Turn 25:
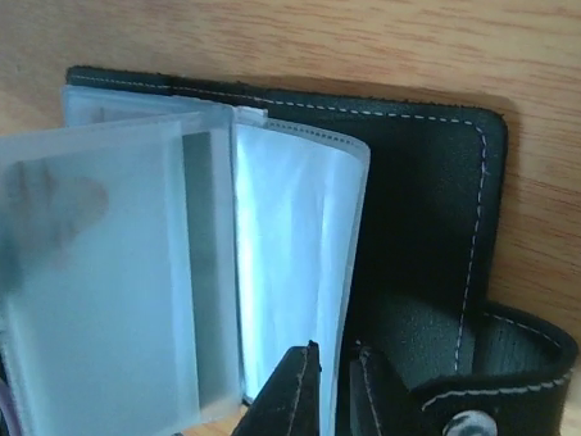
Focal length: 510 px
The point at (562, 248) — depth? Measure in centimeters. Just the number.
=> 9.4
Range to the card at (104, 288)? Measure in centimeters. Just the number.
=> 12.2
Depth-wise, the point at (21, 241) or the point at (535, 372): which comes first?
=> point at (535, 372)
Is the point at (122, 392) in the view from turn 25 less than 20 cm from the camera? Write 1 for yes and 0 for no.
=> 1
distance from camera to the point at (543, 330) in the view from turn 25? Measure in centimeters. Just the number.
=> 9.8
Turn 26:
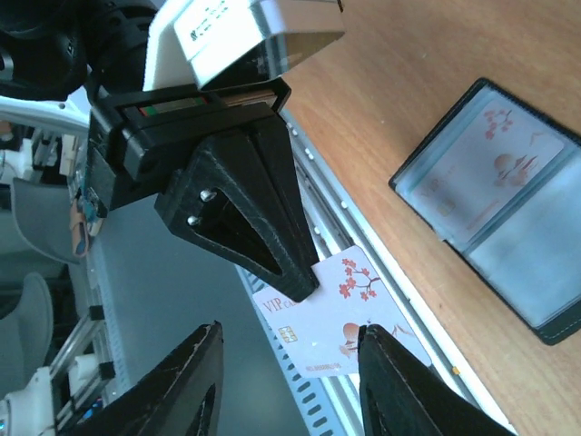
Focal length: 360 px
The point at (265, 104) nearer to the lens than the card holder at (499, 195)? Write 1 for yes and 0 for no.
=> 1
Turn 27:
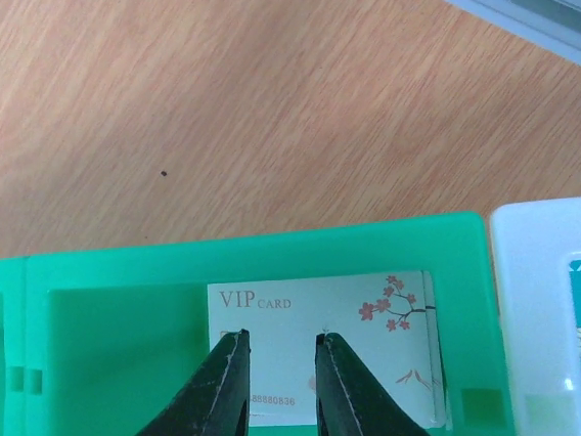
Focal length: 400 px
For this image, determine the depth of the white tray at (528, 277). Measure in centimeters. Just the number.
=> 7.0
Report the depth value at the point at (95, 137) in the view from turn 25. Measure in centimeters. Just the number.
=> 11.1
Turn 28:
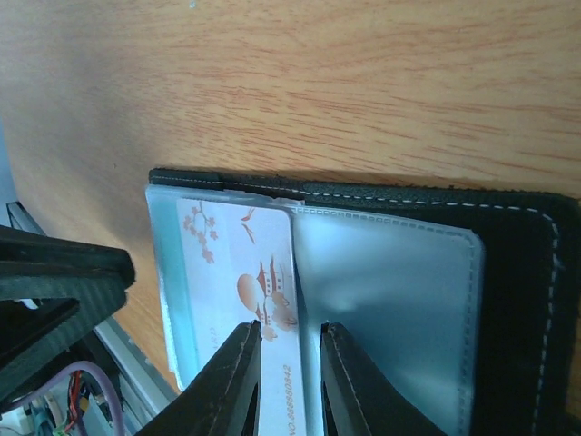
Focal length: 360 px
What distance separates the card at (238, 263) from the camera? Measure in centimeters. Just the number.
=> 11.3
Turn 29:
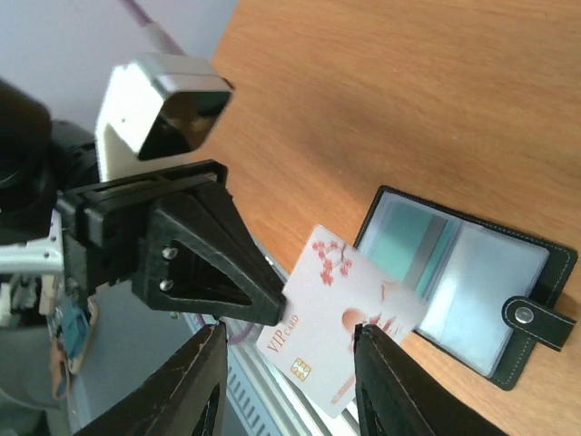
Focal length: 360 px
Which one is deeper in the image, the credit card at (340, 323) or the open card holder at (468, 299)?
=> open card holder
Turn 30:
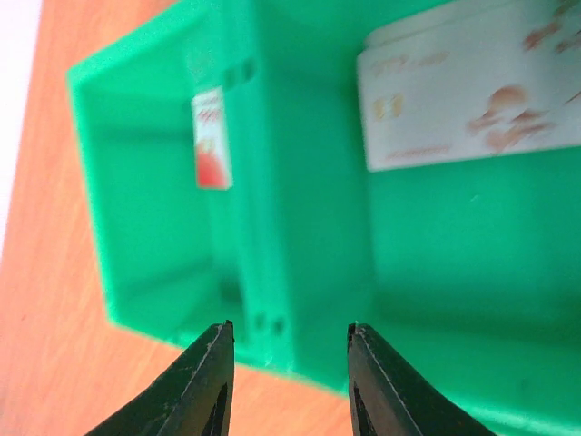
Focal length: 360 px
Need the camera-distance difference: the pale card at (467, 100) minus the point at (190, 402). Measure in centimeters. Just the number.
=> 7.7
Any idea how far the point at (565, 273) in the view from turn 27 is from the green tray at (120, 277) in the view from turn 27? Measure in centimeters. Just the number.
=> 9.6
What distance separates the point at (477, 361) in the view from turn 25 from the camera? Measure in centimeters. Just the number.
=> 10.8
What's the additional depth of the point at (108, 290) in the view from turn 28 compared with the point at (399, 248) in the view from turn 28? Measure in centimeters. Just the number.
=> 5.8
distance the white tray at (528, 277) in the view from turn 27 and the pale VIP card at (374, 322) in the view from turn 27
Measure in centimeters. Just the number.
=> 7.7
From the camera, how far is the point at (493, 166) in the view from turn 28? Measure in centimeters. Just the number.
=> 6.6
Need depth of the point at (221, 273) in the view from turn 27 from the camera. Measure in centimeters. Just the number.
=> 9.4
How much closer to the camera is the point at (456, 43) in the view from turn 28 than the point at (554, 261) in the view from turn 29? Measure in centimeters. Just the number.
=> 16.6
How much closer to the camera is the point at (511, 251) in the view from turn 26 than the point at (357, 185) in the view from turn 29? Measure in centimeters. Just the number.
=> 12.5
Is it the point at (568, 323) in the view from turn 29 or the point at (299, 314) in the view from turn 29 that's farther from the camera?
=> point at (568, 323) in the view from turn 29
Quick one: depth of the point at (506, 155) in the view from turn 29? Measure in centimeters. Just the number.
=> 26.6
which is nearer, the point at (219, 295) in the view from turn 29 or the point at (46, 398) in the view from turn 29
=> point at (219, 295) in the view from turn 29
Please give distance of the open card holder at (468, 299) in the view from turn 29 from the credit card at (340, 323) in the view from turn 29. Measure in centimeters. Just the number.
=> 15.1
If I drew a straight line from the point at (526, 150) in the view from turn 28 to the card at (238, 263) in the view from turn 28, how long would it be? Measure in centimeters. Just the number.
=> 8.1
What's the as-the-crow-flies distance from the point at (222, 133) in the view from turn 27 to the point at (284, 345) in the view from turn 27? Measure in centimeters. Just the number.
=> 9.8
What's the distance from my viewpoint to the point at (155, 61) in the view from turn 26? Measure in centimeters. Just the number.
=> 13.1
